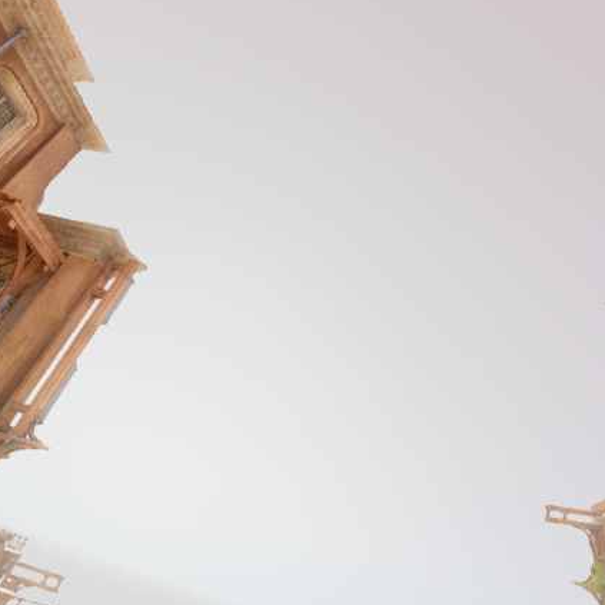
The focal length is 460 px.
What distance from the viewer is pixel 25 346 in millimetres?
9282

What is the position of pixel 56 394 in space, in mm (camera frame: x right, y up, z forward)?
(-4748, -1787, 8917)

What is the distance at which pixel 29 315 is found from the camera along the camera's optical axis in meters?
9.70

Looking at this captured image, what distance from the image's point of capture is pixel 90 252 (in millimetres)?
10617

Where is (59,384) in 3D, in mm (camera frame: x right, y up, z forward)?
(-4685, -1590, 8905)

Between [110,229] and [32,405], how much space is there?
4057mm

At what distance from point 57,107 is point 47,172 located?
1802 millimetres

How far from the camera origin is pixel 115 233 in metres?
10.4

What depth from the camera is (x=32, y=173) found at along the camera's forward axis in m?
12.2

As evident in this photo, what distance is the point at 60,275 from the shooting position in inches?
407

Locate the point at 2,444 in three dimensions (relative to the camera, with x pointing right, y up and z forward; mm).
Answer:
(-5323, -2529, 8186)

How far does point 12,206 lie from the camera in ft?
30.0

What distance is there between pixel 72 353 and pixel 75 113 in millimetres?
7688

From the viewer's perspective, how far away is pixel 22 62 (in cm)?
1163

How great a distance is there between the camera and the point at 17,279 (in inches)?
389
